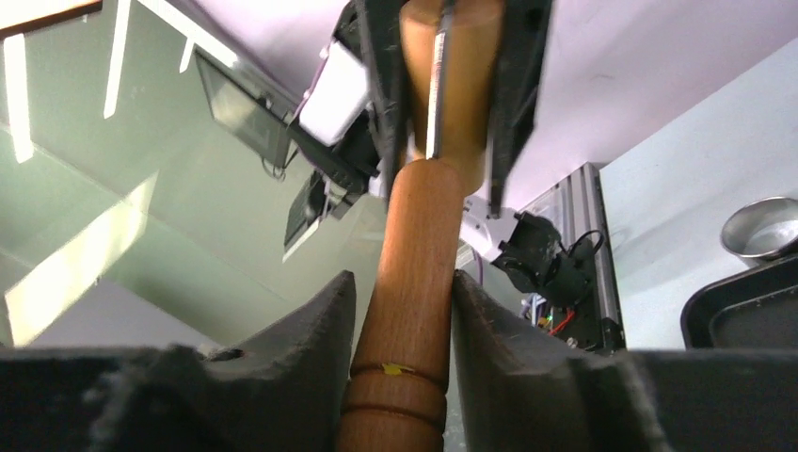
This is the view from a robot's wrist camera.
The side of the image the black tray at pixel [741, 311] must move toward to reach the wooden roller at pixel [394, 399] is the left.
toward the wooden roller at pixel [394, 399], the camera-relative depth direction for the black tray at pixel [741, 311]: closer
